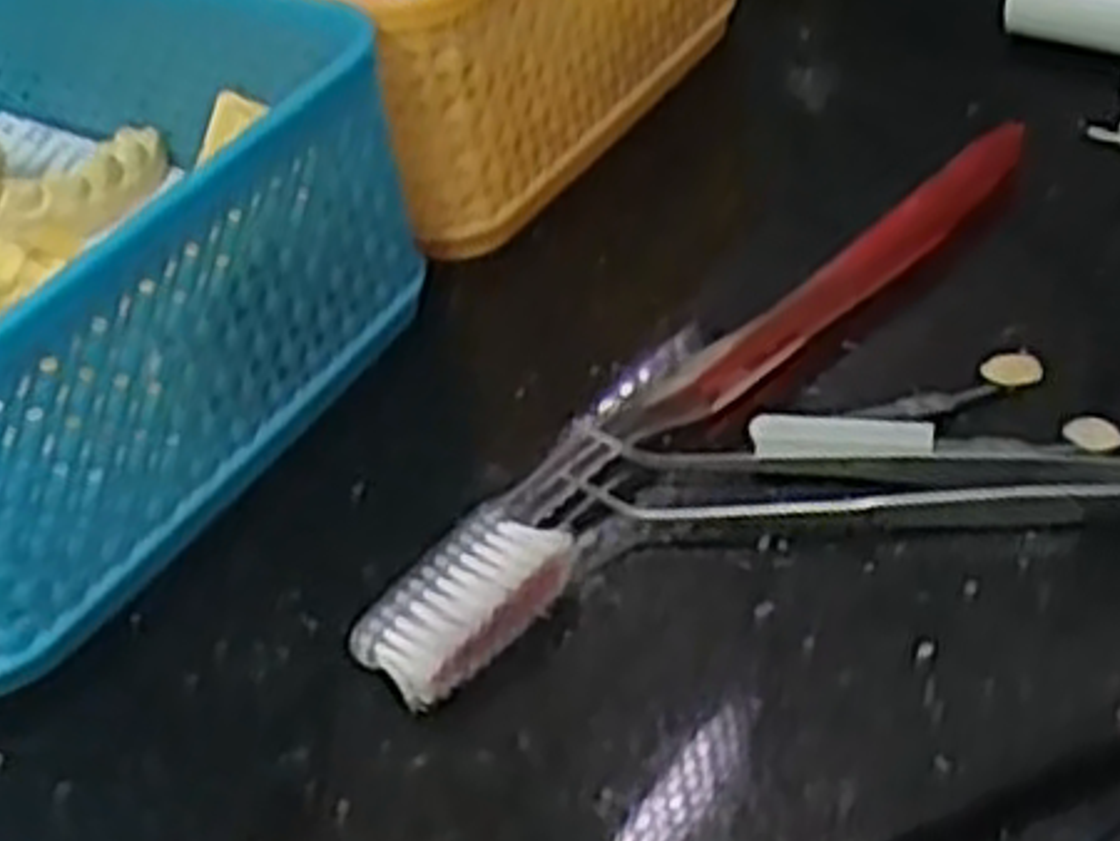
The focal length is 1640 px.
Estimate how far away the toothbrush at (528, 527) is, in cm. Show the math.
Opposite edges: (389, 683), (1006, 123)
True size across the view ≈ 16.0 cm
Apparent size = √((1006 - 389)² + (683 - 123)²) = 833 px
Distance from the camera = focal length × true size / apparent size = 1640 × 16.0 / 833 = 31.5 cm
